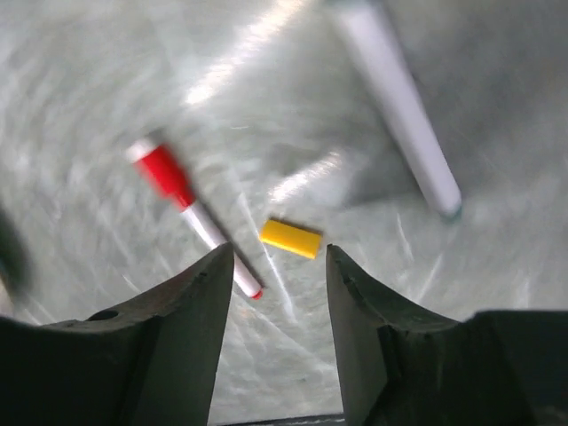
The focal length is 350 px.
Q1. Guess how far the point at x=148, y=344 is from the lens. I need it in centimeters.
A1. I'd estimate 6.4 cm.

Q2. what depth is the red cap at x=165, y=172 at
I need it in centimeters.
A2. Depth: 17.2 cm.

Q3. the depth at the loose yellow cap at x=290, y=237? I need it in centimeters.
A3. 17.7 cm from the camera.

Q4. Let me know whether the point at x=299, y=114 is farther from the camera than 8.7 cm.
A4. Yep.

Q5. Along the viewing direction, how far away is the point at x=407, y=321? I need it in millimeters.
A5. I'd estimate 72 mm.

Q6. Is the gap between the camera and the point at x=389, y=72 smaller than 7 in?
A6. Yep.

